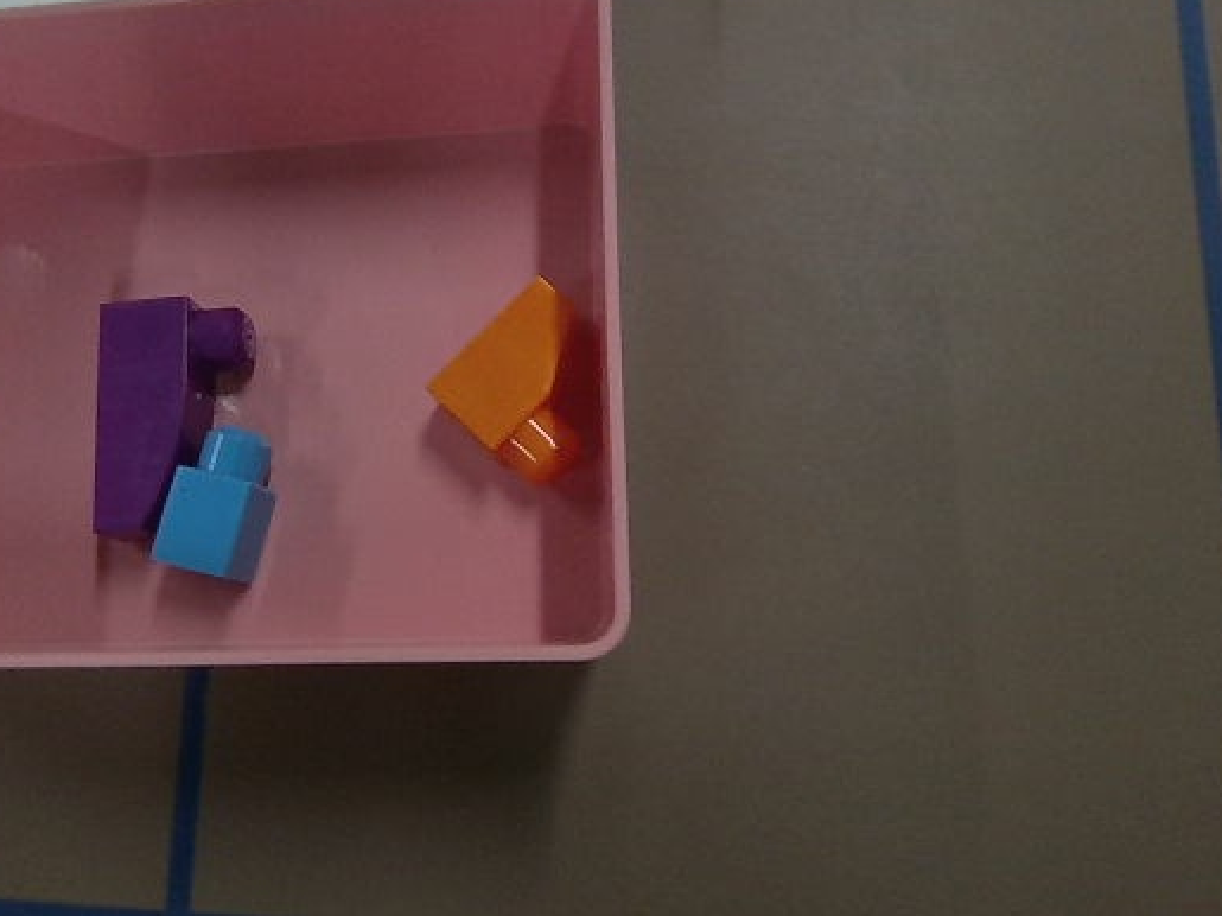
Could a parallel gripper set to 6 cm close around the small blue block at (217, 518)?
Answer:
Yep.
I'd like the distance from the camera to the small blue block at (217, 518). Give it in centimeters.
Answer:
About 42.1 cm.
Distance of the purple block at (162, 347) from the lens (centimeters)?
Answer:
About 43.9 cm.
